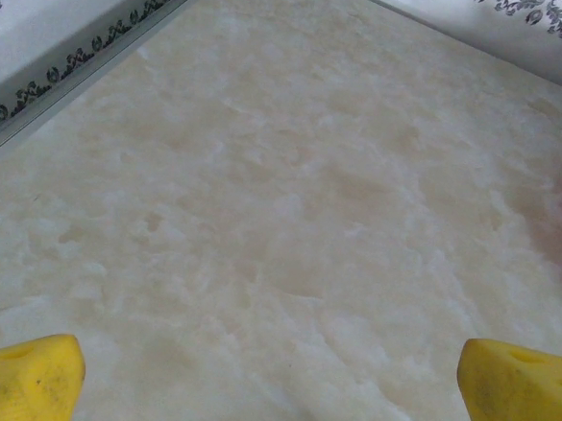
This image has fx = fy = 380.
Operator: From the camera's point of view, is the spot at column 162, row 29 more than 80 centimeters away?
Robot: no
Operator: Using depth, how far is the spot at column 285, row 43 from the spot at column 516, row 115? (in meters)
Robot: 0.239 meters
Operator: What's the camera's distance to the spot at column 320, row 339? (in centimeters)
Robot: 22.1 centimeters
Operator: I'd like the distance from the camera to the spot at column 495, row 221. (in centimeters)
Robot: 30.1 centimeters
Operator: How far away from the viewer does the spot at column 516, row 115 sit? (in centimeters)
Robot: 38.2 centimeters
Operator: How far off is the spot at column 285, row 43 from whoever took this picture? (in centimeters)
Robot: 36.7 centimeters
